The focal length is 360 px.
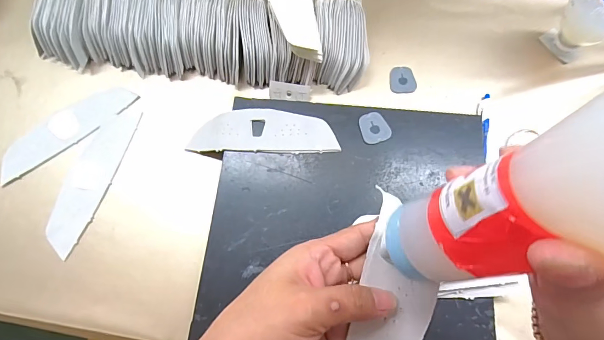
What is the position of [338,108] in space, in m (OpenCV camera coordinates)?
(0.045, -0.075, 0.445)

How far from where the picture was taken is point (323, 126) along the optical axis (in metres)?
0.434

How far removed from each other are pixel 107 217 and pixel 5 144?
0.176 metres

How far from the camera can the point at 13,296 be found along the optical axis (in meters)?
0.404

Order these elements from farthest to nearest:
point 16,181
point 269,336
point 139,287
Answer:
point 16,181
point 139,287
point 269,336

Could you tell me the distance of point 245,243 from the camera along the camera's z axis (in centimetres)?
39.6

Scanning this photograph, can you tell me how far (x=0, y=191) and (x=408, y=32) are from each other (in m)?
0.564

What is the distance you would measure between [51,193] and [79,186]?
0.109 ft

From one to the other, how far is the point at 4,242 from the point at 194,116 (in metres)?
0.265

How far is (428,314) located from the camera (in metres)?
0.230

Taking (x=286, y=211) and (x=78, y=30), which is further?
(x=78, y=30)

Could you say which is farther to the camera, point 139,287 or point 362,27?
point 362,27

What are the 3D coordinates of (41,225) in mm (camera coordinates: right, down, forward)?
(-310, 65, 433)

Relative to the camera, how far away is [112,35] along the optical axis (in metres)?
0.469

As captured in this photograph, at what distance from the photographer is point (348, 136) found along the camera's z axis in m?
0.431

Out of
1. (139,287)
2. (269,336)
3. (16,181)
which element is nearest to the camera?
(269,336)

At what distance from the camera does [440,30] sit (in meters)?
0.499

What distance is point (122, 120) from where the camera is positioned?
18.50 inches

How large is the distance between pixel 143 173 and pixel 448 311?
0.377 meters

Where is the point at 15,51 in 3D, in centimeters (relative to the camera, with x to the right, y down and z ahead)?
(-40.0, -16.5, 50.9)

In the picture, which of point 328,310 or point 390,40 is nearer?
point 328,310

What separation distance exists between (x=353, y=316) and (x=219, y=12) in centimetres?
40.5

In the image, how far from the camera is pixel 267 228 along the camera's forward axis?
0.401m
